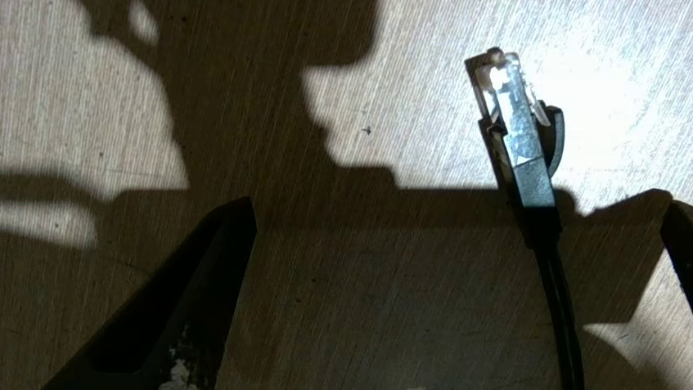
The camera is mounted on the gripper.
In this image, which is closer: pixel (21, 290) or pixel (402, 11)?
Pixel (402, 11)
Tell me the distance from the camera to pixel (364, 382). Measure in cm.
14.5 centimeters
How much further from the camera does pixel (42, 323) appear to be than pixel (377, 160)? Measure in cm.
2.6 centimeters
farther from camera: pixel (527, 201) or pixel (317, 273)?
Pixel (317, 273)
